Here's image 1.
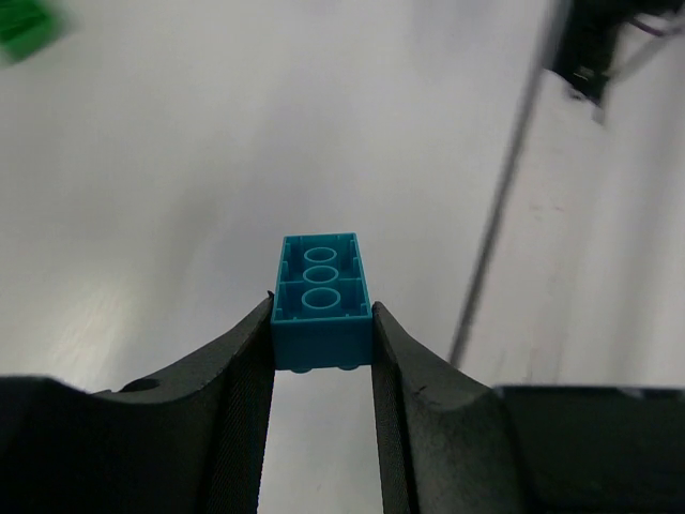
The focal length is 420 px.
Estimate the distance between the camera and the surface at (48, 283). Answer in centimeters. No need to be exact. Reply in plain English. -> Approximately 29 centimeters.
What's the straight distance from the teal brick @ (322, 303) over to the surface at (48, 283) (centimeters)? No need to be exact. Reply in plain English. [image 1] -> I'd say 24 centimeters.
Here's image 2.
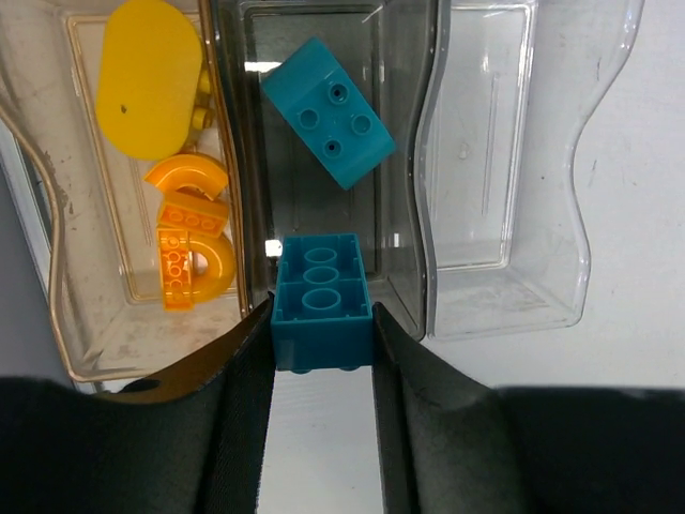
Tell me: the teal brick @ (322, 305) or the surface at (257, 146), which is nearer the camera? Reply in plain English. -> It's the teal brick @ (322, 305).
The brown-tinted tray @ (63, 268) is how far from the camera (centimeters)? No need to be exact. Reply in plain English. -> 18 centimeters from the camera.
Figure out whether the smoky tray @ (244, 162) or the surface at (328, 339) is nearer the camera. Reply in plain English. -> It's the surface at (328, 339).
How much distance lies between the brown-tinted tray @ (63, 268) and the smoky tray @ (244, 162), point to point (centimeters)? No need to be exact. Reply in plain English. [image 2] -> Around 9 centimeters.
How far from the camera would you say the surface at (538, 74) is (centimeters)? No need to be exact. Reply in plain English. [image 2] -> The camera is 22 centimeters from the surface at (538, 74).
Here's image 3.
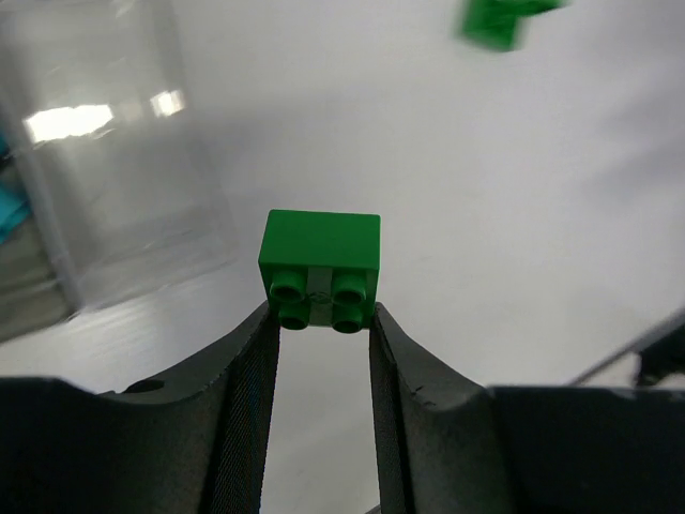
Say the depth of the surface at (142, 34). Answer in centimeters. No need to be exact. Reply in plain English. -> About 24 centimeters from the camera.
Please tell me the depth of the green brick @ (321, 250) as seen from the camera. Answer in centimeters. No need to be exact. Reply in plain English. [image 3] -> It's 11 centimeters away.
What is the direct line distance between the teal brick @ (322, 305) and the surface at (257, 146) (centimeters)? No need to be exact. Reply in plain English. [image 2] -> That's roughly 11 centimeters.
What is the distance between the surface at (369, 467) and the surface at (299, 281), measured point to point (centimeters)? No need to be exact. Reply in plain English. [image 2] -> I'd say 22 centimeters.
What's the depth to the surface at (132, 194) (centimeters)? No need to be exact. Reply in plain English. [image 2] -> It's 22 centimeters away.
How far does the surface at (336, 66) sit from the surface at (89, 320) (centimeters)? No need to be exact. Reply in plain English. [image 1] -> Roughly 29 centimeters in a straight line.
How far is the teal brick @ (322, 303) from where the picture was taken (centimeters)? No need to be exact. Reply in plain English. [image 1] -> Approximately 14 centimeters.
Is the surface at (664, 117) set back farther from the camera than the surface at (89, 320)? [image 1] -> Yes
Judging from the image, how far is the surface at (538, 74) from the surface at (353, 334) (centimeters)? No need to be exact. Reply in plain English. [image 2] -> Approximately 19 centimeters.
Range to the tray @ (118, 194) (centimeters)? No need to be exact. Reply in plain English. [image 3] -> Its depth is about 25 centimeters.
